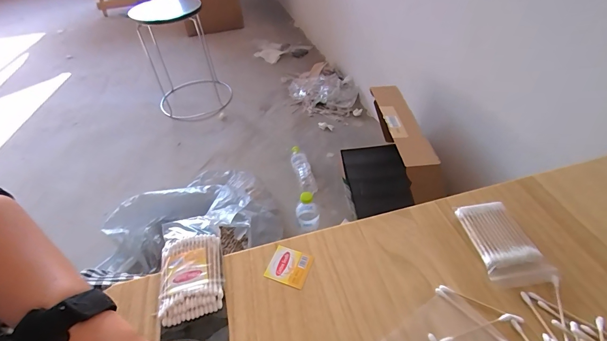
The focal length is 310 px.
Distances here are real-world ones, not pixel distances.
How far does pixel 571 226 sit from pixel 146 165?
1354 millimetres

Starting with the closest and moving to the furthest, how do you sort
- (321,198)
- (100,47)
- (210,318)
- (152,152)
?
(210,318), (321,198), (152,152), (100,47)

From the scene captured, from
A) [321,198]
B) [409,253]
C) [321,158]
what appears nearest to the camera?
[409,253]

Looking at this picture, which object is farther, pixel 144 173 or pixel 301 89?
pixel 301 89

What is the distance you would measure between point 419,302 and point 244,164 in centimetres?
99.0

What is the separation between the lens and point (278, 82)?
1654 millimetres

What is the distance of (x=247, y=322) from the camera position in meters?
0.291

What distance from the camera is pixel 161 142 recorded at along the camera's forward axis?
1411mm

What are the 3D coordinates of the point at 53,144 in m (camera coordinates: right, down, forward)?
(-1.163, -0.120, 1.431)

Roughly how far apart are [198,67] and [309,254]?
6.284ft

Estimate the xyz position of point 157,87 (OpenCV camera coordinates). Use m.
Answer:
(-0.778, -0.441, 1.638)

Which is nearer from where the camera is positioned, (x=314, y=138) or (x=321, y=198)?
(x=321, y=198)

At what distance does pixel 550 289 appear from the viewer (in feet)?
0.946

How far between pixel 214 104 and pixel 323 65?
0.600 meters

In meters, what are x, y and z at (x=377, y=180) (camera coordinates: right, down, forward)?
(0.238, 0.032, 0.985)

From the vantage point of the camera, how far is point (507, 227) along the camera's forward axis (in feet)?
1.069

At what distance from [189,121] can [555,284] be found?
1479 mm

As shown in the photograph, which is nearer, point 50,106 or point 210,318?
point 210,318

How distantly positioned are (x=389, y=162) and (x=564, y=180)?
0.659m

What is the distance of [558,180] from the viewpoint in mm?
375

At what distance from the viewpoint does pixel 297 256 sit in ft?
1.106

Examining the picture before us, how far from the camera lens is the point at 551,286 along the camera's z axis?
0.289 meters

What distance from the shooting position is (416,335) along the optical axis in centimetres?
27.2
